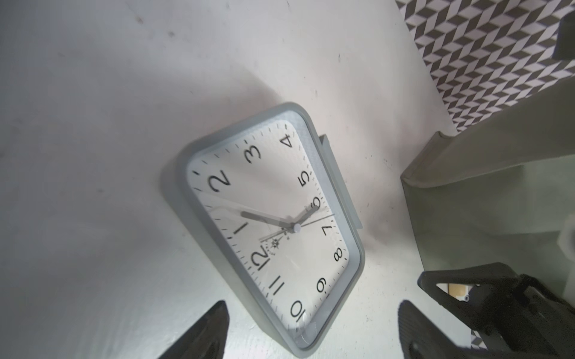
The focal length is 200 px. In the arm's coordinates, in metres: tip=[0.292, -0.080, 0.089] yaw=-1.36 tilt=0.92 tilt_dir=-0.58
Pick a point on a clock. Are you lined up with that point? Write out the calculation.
Clock: pixel (254, 188)
Going straight down, the gripper lands at: (249, 277)
Offset right in the picture ~ 0.002 m
Offset up in the picture ~ 0.054 m
Picture right, in the arm's axes = (cos(yaw), sin(yaw)) = (cos(-1.36), sin(-1.36)) = (0.209, -0.978)
Picture up, in the arm's axes = (-sin(yaw), cos(yaw)) = (0.978, 0.209)
Move = offset right * picture right + offset up * picture up = 0.002 * (0.209, -0.978) + 0.054 * (0.978, 0.209) = (0.053, 0.009) m
Target = tip + move = (0.292, -0.080) + (0.053, 0.009) = (0.345, -0.071) m
Length of the move = sqrt(0.053**2 + 0.009**2) = 0.054 m
Lined up (within 0.02 m)? 0.054 >= 0.02, so no
